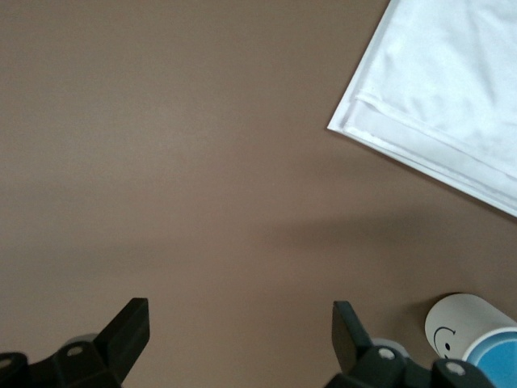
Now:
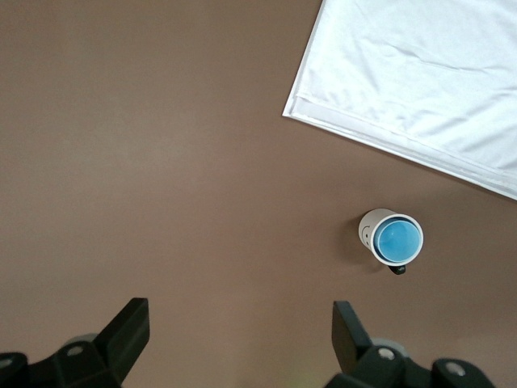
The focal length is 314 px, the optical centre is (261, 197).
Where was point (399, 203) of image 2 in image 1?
[498, 290]
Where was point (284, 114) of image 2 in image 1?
[331, 127]
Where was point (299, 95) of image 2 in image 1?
[361, 98]
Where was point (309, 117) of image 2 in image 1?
[373, 136]
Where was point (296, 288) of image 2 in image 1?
out of view
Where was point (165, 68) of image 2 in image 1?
[141, 29]
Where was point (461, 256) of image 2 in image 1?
out of view
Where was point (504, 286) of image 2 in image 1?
out of view
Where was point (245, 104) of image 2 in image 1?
[268, 103]
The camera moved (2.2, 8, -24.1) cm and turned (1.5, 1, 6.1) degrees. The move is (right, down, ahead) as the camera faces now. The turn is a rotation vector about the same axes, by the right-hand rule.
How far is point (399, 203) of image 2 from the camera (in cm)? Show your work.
In image 1: (498, 290)
Lens distortion: small
With the camera's turn undone = (498, 290) rotated by (-1.5, -1, -6.1) degrees = (500, 272)
Disparity in x = 500 - 399 = 101 px
Pixels from centre = 500 - 261 = 239 px
Depth = (focal length × move right - pixels from centre × move ahead) / disparity = (314 × 2.2 - 239 × (-24.1)) / 101 = (690.8 - (-5759.9)) / 101 = 6450.7 / 101 = 63.9 cm
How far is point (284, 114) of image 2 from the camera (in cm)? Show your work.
In image 1: (331, 127)
Lens distortion: small
With the camera's turn undone = (331, 127) rotated by (-1.5, -1, -6.1) degrees = (318, 129)
Disparity in x = 318 - 284 = 34 px
Pixels from centre = 318 - 261 = 57 px
Depth = (focal length × move right - pixels from centre × move ahead) / disparity = (314 × 2.2 - 57 × (-24.1)) / 34 = (690.8 - (-1373.7)) / 34 = 2064.5 / 34 = 60.7 cm
